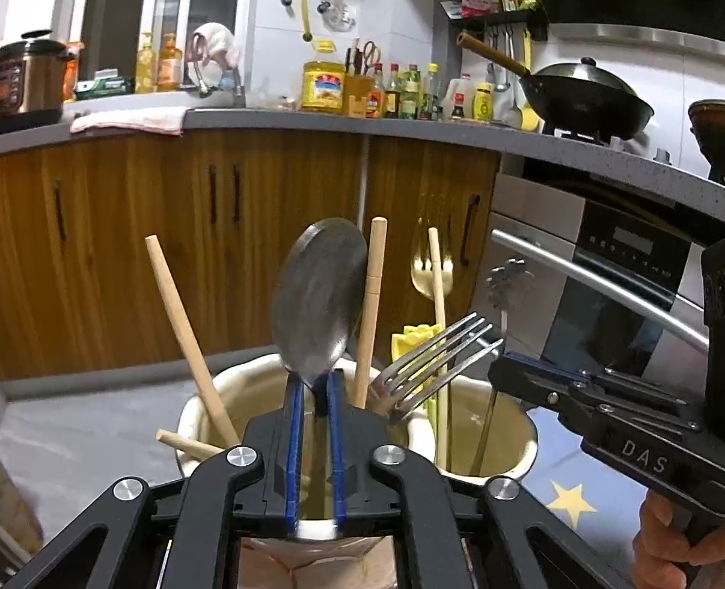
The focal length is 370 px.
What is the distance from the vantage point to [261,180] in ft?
2.946

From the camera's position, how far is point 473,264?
72.7 centimetres

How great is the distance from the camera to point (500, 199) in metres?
0.643

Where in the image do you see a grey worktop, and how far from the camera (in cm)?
(379,128), 89.2 cm

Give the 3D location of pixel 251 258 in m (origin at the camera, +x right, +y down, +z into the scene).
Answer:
(-0.301, -0.098, 0.976)

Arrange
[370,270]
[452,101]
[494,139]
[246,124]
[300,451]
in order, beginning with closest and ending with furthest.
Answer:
[300,451]
[370,270]
[494,139]
[246,124]
[452,101]

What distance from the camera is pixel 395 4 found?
112.1 centimetres

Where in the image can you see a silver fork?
(433, 365)

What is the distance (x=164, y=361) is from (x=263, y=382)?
3.277 ft

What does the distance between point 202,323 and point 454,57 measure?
1368 mm

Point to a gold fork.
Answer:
[422,279]

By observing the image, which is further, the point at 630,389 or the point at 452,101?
the point at 452,101

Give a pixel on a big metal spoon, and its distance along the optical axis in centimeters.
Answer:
[319,299], 11.0 centimeters

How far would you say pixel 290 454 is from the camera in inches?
3.10

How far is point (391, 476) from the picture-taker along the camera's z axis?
0.239 ft

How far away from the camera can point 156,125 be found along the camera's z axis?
2.208 ft

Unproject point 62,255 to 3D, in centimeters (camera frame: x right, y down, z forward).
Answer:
(-73.5, -9.7, 69.0)

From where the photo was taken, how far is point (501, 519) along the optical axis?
5.9cm

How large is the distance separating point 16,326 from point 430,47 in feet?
5.764

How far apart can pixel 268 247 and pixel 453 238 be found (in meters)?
0.502

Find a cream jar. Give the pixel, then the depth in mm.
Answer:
(301,588), 89 mm

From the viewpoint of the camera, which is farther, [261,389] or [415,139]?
[415,139]
